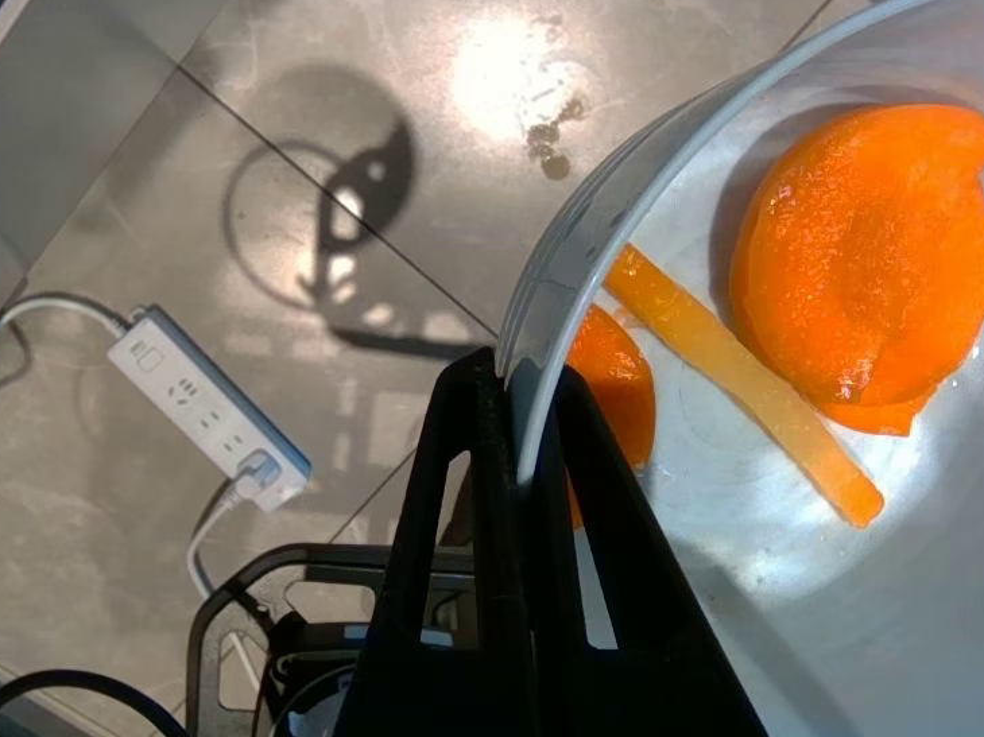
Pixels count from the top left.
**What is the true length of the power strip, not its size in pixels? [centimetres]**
21.0 centimeters

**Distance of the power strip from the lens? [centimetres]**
78.0 centimeters

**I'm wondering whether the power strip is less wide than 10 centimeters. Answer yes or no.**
Yes

